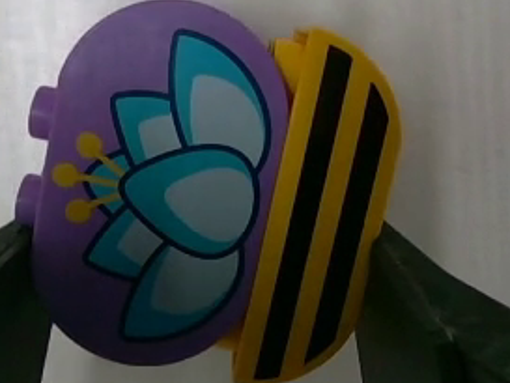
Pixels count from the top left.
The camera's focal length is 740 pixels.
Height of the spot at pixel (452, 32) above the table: 0.000 m
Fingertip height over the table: 0.030 m
